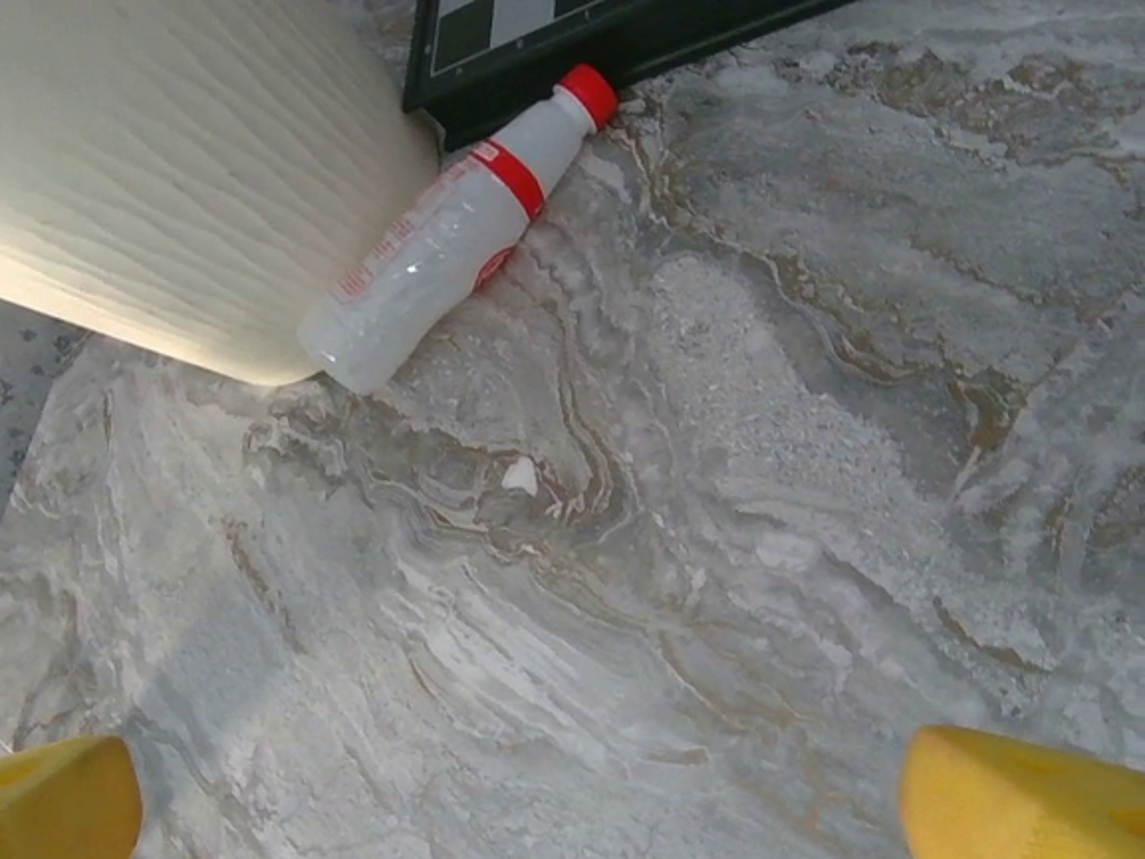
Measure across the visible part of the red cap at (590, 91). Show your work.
Physical span: about 3.1 cm
Edges: (571, 69), (612, 115)
Span in pixels = sqrt((612 - 571)^2 + (115 - 69)^2) = 62 px
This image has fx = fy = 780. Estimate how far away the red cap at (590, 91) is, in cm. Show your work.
Depth = focal length * physical span / span in pixels = 780 * 3.1 / 62 = 39.0 cm
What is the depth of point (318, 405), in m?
0.482
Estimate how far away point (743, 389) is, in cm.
33.2
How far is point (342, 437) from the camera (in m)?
0.463
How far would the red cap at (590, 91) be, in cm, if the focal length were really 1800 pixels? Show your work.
Depth = focal length * physical span / span in pixels = 1800 * 3.1 / 62 = 90.0 cm
